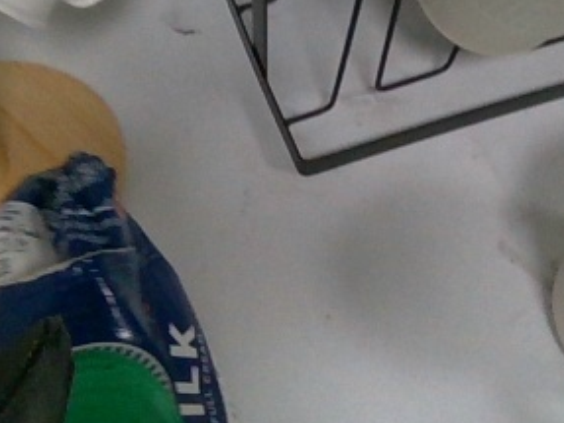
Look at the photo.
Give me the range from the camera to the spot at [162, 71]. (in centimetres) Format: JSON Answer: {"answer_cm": 40.3}
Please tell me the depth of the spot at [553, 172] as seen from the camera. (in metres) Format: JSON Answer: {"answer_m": 0.387}
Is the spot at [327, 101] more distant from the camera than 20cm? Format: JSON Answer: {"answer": true}
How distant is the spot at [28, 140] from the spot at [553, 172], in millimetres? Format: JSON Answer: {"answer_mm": 255}
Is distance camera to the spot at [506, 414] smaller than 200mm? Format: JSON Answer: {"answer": false}
